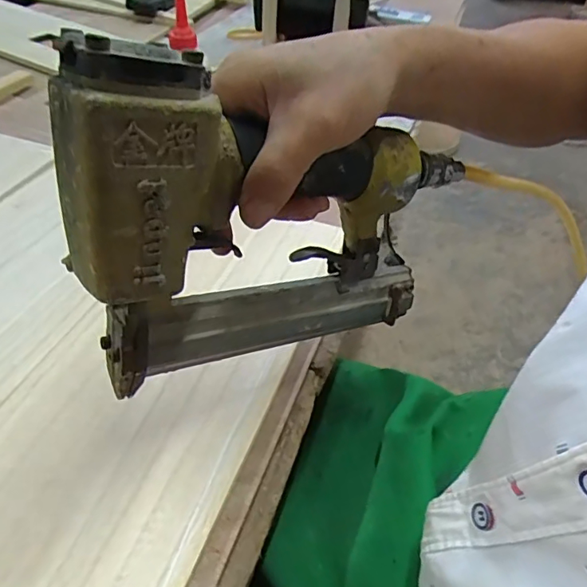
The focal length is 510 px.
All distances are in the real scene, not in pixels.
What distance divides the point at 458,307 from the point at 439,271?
15.2 centimetres

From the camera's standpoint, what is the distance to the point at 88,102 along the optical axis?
17.9cm

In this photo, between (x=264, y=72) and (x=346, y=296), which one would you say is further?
(x=346, y=296)

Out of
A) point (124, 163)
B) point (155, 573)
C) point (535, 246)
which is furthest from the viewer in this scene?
point (535, 246)

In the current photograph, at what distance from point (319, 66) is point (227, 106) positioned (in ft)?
0.149

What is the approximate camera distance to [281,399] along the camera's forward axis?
0.347 metres

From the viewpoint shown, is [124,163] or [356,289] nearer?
[124,163]

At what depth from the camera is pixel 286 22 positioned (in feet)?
2.557

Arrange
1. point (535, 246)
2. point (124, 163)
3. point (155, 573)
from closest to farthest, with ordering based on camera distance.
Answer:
point (124, 163), point (155, 573), point (535, 246)

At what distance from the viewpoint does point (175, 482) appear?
11.38 inches

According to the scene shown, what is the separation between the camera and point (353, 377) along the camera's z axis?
1.602 ft

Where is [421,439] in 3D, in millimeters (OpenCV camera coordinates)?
(87, 100, 351)

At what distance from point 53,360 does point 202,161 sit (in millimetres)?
207

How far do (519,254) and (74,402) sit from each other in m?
1.736

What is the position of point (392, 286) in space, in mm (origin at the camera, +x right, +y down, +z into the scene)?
(69, -5, 357)

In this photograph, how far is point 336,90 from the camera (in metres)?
0.233

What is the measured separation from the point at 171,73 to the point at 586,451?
0.660ft

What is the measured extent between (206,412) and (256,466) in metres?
0.047

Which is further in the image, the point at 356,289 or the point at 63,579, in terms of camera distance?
the point at 356,289

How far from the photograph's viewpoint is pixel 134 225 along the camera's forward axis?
0.677 feet

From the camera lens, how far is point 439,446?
36.2cm

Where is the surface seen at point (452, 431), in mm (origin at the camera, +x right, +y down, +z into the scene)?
(116, 100, 374)

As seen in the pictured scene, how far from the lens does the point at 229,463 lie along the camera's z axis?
30.0 centimetres
